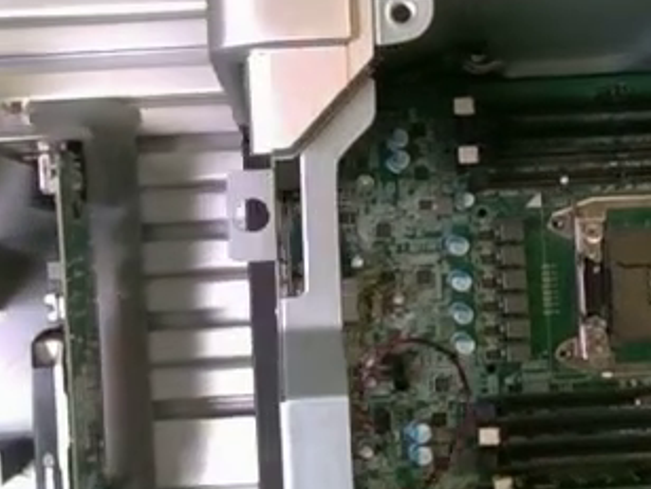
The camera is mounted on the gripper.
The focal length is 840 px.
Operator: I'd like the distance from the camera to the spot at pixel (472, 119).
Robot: About 35.2 centimetres
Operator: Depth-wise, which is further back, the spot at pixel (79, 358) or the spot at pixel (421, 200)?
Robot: The spot at pixel (421, 200)
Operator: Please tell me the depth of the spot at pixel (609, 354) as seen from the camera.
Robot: About 35.8 centimetres
